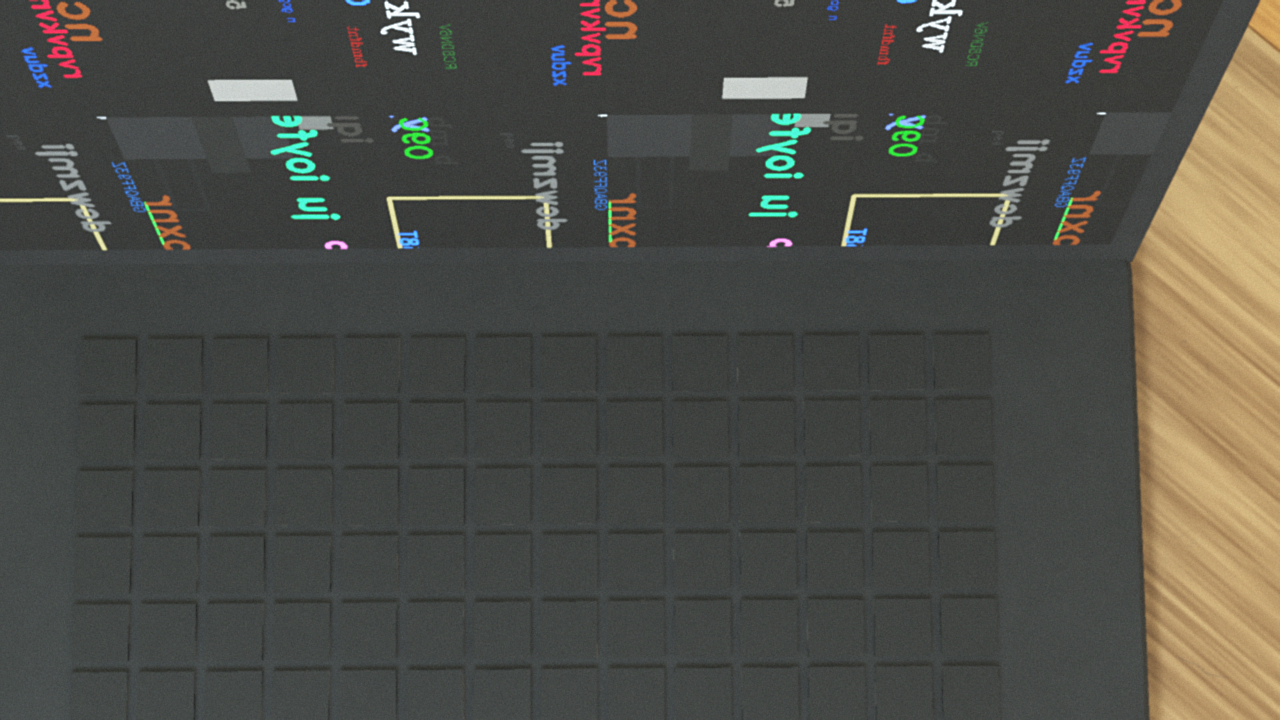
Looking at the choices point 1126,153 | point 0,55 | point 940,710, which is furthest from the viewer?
point 940,710

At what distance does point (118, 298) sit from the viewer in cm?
52.4

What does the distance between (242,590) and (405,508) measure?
0.169 feet

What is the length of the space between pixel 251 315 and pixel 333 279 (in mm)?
26

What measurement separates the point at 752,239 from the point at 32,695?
242mm

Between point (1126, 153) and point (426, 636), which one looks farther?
point (426, 636)

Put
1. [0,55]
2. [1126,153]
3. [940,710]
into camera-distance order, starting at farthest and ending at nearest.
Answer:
[940,710] → [1126,153] → [0,55]

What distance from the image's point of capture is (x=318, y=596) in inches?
20.24

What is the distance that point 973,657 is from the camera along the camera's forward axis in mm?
513

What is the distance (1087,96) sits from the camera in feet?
1.489

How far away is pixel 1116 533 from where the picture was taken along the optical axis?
0.518 m

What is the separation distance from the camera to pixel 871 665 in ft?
1.683

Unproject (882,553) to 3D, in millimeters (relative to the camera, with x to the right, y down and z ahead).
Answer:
(69, 55, 516)

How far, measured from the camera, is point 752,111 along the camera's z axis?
0.458m

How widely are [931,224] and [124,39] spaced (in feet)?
0.731

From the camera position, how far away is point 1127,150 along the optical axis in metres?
0.476

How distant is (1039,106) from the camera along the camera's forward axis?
18.01 inches

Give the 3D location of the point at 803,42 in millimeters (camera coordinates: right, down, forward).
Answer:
(39, -76, 433)

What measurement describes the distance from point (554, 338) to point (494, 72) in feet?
0.338

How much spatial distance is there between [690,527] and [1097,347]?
0.130m

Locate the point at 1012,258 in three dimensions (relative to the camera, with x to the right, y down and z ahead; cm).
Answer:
(10.9, -3.0, 52.6)

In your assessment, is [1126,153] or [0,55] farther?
[1126,153]

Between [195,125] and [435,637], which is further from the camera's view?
[435,637]
